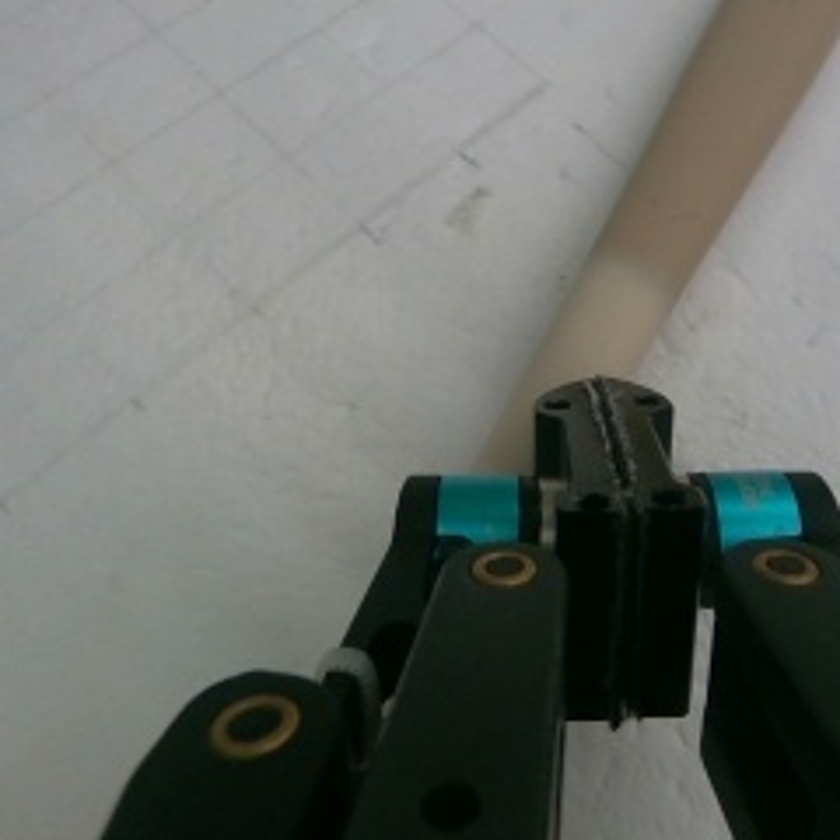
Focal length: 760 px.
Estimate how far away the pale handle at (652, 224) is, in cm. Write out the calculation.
Real size ≈ 1.8 cm
Opposite edges: (618, 204), (703, 253)
Size in the image = √((703 - 618)² + (253 - 204)²) = 98 px
Depth = focal length · real size / size in the image = 760 · 1.8 / 98 = 14.0 cm
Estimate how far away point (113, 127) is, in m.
0.137
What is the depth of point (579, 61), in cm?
15.1
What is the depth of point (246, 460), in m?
0.118
